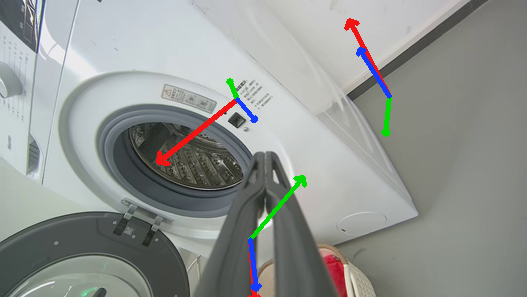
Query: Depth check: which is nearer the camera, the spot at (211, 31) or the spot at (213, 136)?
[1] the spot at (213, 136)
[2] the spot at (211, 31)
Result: [2]
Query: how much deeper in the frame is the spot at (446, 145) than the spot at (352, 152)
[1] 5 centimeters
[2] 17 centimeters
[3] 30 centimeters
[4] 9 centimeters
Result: [2]
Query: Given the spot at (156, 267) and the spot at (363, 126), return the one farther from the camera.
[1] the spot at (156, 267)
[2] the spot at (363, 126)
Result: [2]
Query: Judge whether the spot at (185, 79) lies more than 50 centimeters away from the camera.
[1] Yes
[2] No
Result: [2]
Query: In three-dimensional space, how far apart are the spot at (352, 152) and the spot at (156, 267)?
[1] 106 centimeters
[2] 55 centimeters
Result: [2]
